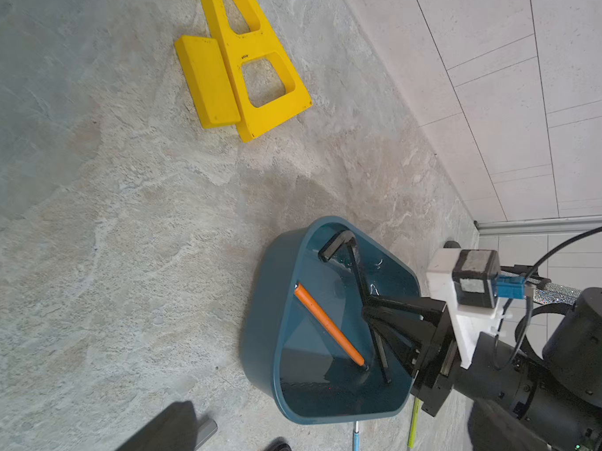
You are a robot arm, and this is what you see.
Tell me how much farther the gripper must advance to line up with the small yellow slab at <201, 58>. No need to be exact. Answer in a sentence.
The fingertips would draw level with the small yellow slab at <201, 58> after a forward move of 0.20 meters.
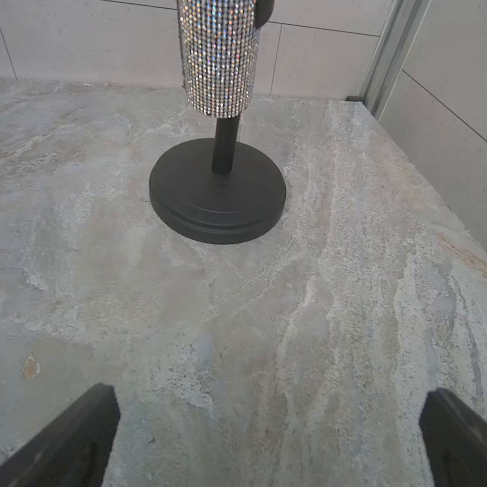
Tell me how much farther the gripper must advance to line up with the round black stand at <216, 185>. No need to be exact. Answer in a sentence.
The fingertips would draw level with the round black stand after a forward move of 0.18 meters.
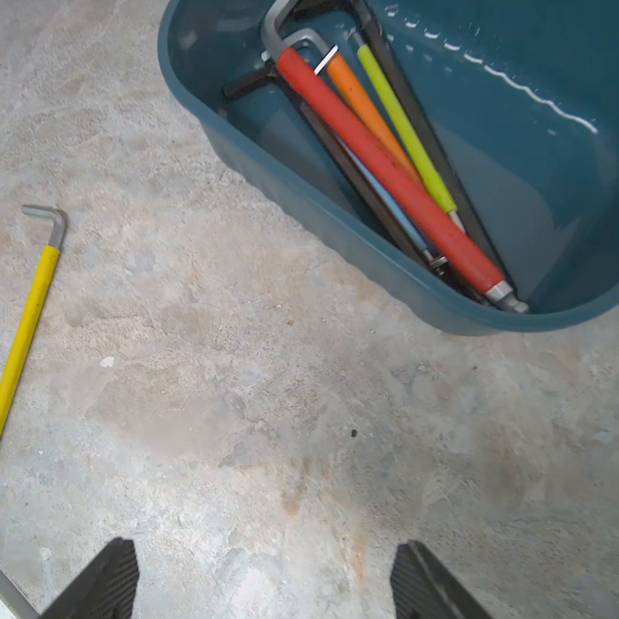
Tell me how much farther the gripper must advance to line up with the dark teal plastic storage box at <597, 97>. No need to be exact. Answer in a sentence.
The fingertips would draw level with the dark teal plastic storage box after a forward move of 0.17 meters.
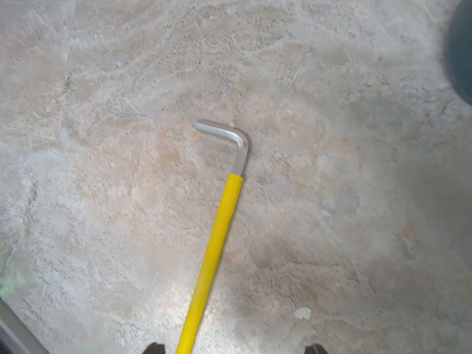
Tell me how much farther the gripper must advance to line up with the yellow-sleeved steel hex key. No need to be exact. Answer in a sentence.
The fingertips would draw level with the yellow-sleeved steel hex key after a forward move of 0.11 meters.
